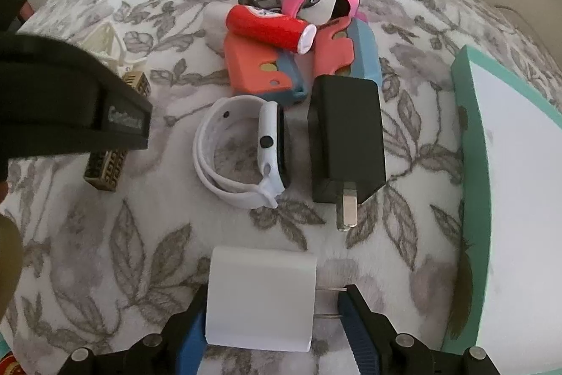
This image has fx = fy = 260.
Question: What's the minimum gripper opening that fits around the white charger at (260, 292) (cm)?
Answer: 4.2 cm

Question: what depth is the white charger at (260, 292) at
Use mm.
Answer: 97 mm

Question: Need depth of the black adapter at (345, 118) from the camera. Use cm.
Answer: 9.8 cm

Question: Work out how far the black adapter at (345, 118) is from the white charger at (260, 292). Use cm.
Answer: 7.7 cm

